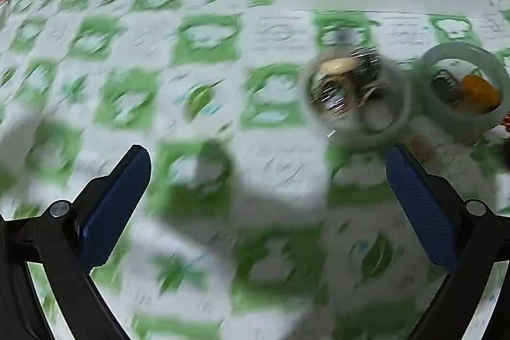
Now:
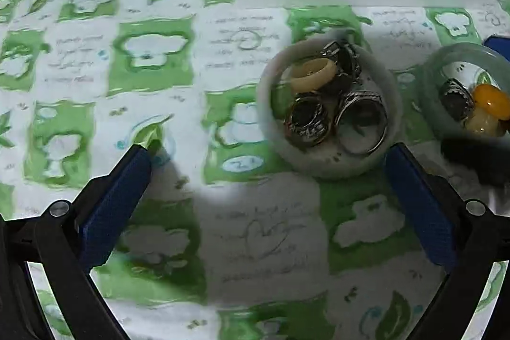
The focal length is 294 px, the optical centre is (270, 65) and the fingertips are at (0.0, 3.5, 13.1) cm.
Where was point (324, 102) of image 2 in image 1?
[345, 86]
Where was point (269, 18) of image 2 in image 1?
[299, 18]
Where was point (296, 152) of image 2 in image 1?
[313, 114]
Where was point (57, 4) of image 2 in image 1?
out of view
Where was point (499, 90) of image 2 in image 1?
[488, 83]
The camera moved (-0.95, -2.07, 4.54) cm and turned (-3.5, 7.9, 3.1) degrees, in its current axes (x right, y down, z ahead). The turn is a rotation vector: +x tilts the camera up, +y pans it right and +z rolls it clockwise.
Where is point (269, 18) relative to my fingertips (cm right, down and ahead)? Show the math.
In image 1: (299, 18)
Lens distortion: small
With the camera's turn undone = (299, 18) rotated by (3.5, -7.9, -3.1) degrees = (255, -1)
Disparity in y = -1 - 18 = -19 px
Pixels from centre = -1 - 65 = -66 px
Depth = (focal length · move down - pixels from centre · move ahead) / disparity = (294 · (-2.07) - (-66) · 4.54) / (-19) = (-608.58 - (-299.64)) / (-19) = -308.94 / (-19) = 16.3 cm
Right of the camera = (x - centre x) · depth / focal length = (269 - 270) · 16.3 / 294 = -0.1 cm
Down from the camera = (y - centre y) · depth / focal length = (18 - 65) · 16.3 / 294 = -2.6 cm
Offset = (right, down, depth) - fingertips = (-0.1, -2.6, 16.3) - (0.0, 3.5, 13.1) = (-0.1, -6.1, 3.2) cm
Between the fingers? no
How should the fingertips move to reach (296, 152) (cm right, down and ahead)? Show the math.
In image 1: (313, 114)
Lens distortion: small
With the camera's turn undone = (313, 114) rotated by (3.5, -7.9, -3.1) degrees = (274, 94)
Disparity in y = 94 - 152 = -58 px
Pixels from centre = 94 - 65 = 29 px
Depth = (focal length · move down - pixels from centre · move ahead) / disparity = (294 · (-2.07) - 29 · 4.54) / (-58) = (-608.58 - 131.66) / (-58) = -740.24 / (-58) = 12.8 cm
Right of the camera = (x - centre x) · depth / focal length = (296 - 270) · 12.8 / 294 = 1.1 cm
Down from the camera = (y - centre y) · depth / focal length = (152 - 65) · 12.8 / 294 = 3.8 cm
Offset = (right, down, depth) - fingertips = (1.1, 3.8, 12.8) - (0.0, 3.5, 13.1) = (1.1, 0.3, -0.3) cm
Between the fingers? yes
